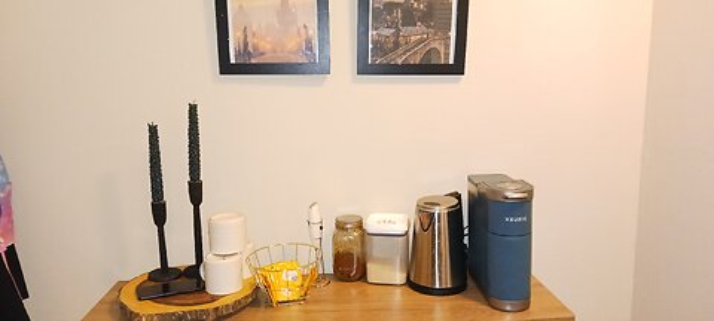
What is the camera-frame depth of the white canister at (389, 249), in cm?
143.0
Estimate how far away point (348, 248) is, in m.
1.469
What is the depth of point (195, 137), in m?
1.325
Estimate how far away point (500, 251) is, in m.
1.275
